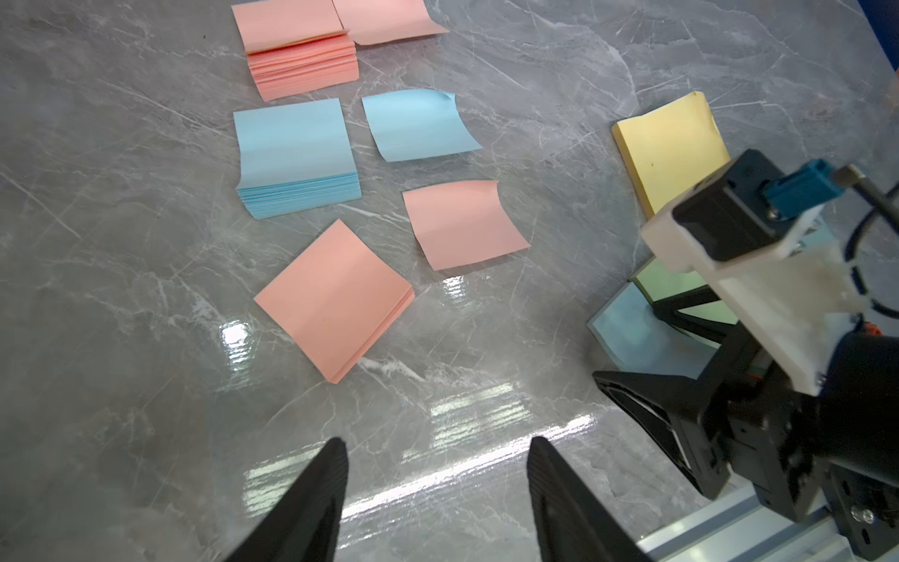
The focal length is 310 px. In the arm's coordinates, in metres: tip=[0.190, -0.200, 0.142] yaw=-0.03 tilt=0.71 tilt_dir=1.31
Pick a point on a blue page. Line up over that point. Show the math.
Blue page: pixel (416, 123)
Going straight down, the gripper lands at: (403, 395)
Gap right in the picture ≈ 0.005 m
Gap up in the picture ≈ 0.199 m
Picture right, in the arm's axes = (cos(yaw), sin(yaw)) = (cos(-0.03), sin(-0.03)) = (1.000, -0.030)
Picture up, in the arm's axes = (-sin(yaw), cos(yaw)) = (0.030, 1.000)
Move = gap right * picture right + gap up * picture up = 0.005 * (1.000, -0.030) + 0.199 * (0.030, 1.000) = (0.011, 0.199) m
Target = tip + move = (0.190, -0.200) + (0.011, 0.199) = (0.201, -0.001) m
Length of the move = sqrt(0.011^2 + 0.199^2) = 0.199 m
Lined up before moving (within 0.02 m)? 0.199 >= 0.02, so no
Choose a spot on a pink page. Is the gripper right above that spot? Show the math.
Pink page: pixel (463, 227)
Going straight down, the gripper lands at: (403, 395)
Gap right in the picture ≈ 0.043 m
Gap up in the picture ≈ 0.117 m
Picture right, in the arm's axes = (cos(yaw), sin(yaw)) = (cos(-0.03), sin(-0.03)) = (1.000, -0.030)
Picture up, in the arm's axes = (-sin(yaw), cos(yaw)) = (0.030, 1.000)
Move = gap right * picture right + gap up * picture up = 0.043 * (1.000, -0.030) + 0.117 * (0.030, 1.000) = (0.047, 0.116) m
Target = tip + move = (0.190, -0.200) + (0.047, 0.116) = (0.237, -0.084) m
Length of the move = sqrt(0.047^2 + 0.116^2) = 0.125 m
Lined up (within 0.02 m)? 0.125 >= 0.02, so no
